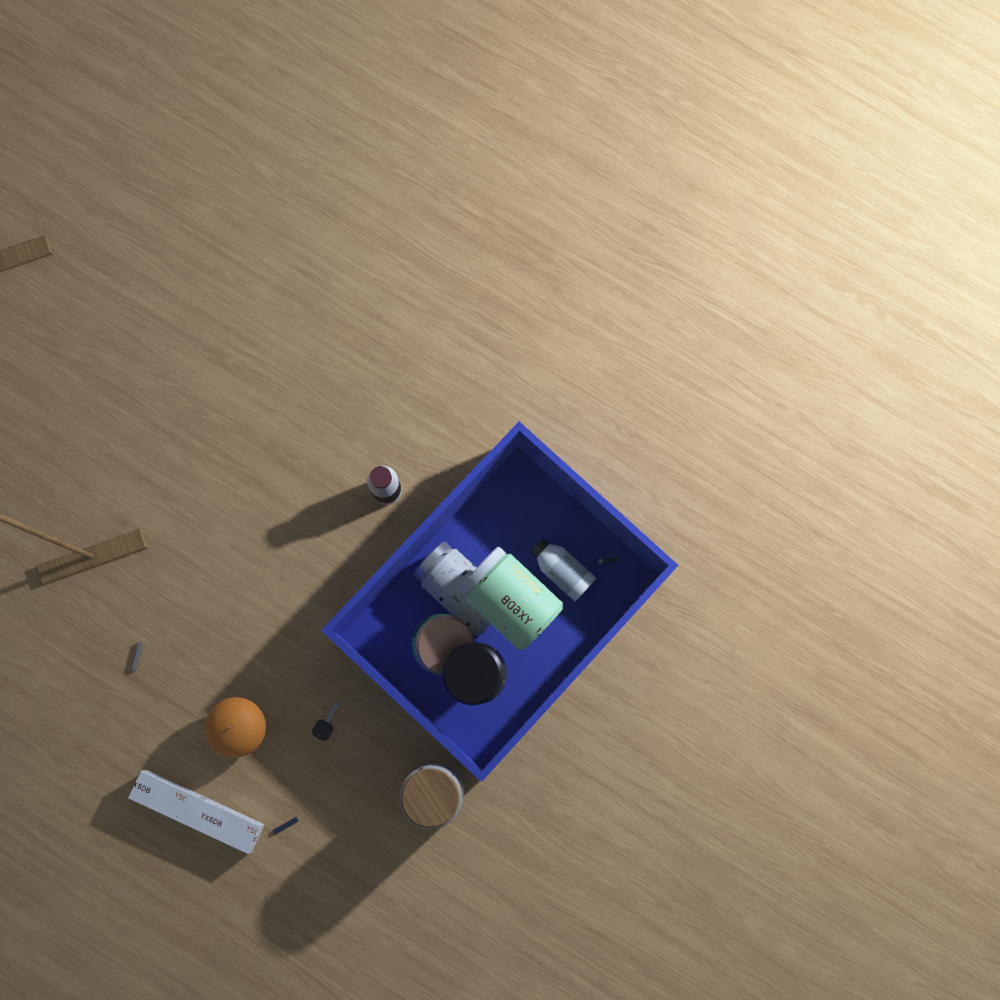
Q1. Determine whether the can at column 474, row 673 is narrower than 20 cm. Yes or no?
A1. yes

